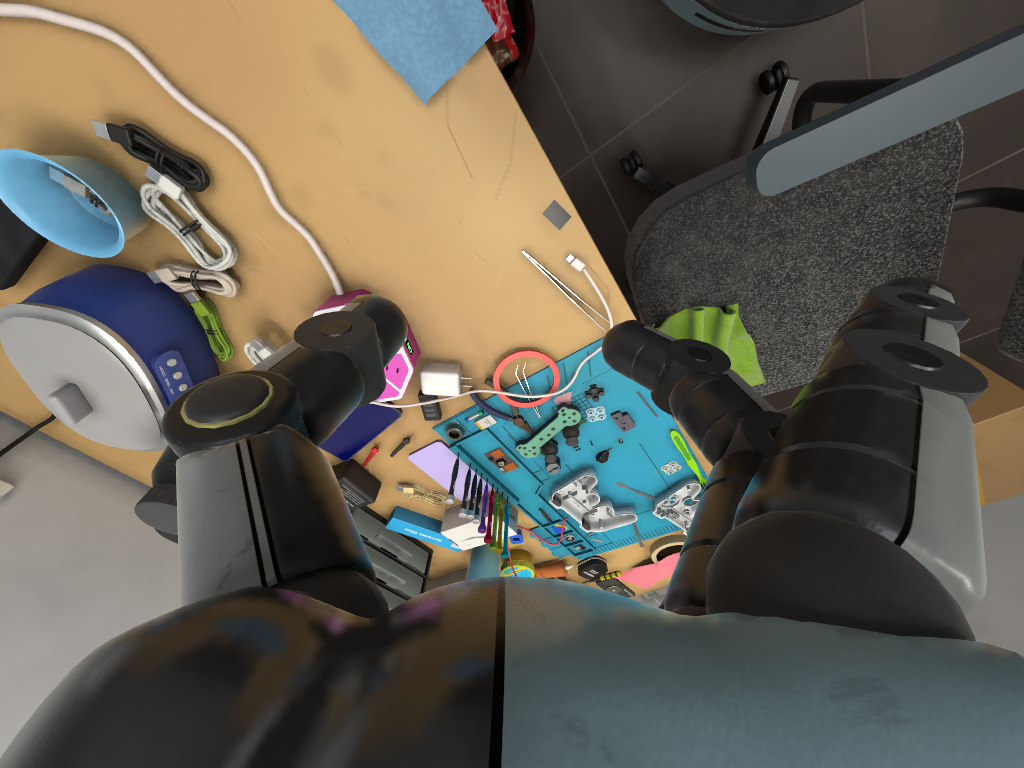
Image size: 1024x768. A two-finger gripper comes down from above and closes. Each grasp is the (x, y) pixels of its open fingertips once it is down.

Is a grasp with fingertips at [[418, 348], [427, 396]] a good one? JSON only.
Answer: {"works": false, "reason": "blocked"}

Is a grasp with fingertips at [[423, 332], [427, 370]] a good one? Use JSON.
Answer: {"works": false, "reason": "finger_hits_object"}

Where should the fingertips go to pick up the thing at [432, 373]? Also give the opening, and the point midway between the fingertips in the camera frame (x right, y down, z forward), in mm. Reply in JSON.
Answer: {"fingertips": [[449, 350], [451, 398]], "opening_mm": 77, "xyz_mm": [-80, -11, 491]}

